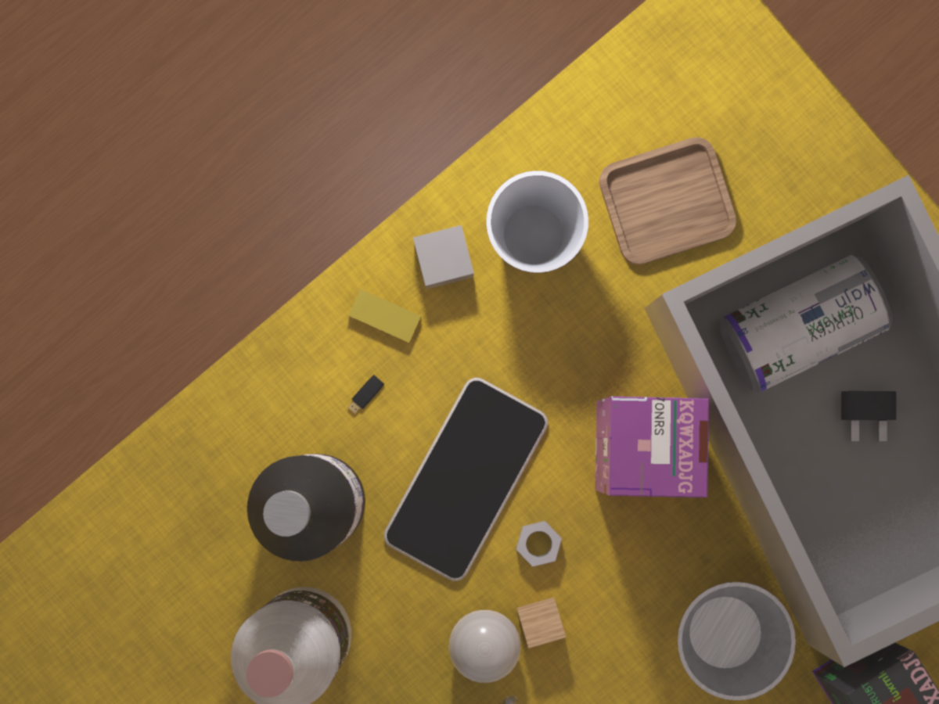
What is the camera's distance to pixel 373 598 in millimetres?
1754

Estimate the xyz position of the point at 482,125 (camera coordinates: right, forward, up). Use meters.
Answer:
(0.016, 2.669, 0.276)

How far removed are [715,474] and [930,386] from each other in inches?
7.35

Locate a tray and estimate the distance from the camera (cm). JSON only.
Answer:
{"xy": [667, 201], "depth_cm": 176.3}

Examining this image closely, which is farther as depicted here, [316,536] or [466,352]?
[466,352]

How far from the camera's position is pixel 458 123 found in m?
2.669

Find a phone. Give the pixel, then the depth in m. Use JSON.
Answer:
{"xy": [465, 479], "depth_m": 1.749}

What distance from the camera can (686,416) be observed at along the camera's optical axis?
157.0 centimetres

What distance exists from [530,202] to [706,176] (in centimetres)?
14.5

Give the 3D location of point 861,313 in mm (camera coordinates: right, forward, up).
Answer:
(304, 1695, 30)

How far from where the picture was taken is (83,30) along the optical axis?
2.675m

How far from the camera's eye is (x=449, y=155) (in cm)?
266.8

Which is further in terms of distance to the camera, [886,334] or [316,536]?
[886,334]

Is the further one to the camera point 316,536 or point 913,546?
point 913,546

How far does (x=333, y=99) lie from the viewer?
267.1 centimetres

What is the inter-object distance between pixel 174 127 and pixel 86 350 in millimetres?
291

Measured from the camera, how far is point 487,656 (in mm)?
1696

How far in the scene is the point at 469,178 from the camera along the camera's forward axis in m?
1.767

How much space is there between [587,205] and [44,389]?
1092 mm
